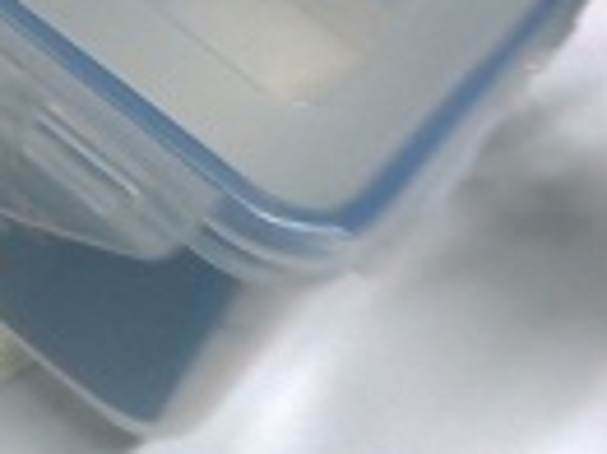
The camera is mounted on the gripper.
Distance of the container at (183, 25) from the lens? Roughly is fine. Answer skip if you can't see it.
18 centimetres.
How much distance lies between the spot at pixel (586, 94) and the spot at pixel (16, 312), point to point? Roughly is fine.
30 centimetres.
